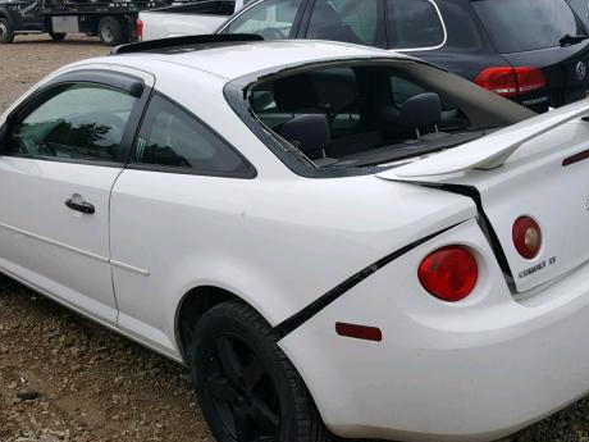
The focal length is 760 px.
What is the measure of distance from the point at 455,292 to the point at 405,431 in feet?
1.58

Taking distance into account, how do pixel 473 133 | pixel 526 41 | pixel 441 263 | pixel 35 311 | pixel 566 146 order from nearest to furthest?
1. pixel 441 263
2. pixel 566 146
3. pixel 473 133
4. pixel 35 311
5. pixel 526 41

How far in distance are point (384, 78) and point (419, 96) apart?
34 cm

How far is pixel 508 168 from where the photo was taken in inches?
98.8

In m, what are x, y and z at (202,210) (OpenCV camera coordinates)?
(-0.33, -0.04, 2.78)

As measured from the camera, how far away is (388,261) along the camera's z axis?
7.52ft

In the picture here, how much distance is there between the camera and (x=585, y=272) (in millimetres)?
2638

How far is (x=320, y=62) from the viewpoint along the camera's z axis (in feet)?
10.7

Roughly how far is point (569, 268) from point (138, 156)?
1751 mm

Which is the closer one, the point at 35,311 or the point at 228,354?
the point at 228,354

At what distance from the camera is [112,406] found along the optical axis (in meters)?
3.44

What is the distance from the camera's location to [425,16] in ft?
18.9

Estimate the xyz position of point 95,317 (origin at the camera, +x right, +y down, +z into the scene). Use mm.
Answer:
(-916, 442, 3516)

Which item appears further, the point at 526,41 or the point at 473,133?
the point at 526,41

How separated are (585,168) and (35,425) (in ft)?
8.13

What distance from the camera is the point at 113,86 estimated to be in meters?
3.40

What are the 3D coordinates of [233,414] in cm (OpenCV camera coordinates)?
(-23, 74, 291)

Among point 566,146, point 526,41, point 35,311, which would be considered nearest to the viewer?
point 566,146

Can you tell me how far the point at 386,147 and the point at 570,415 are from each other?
1.33m

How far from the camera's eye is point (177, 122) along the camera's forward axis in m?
3.05

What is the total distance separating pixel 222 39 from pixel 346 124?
0.84m

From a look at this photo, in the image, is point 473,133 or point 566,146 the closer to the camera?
point 566,146

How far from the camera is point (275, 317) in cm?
252
